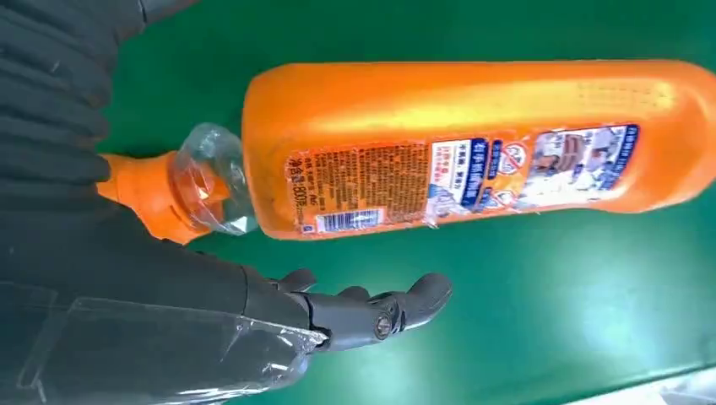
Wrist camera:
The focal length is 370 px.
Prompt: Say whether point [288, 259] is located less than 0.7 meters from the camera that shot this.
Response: yes

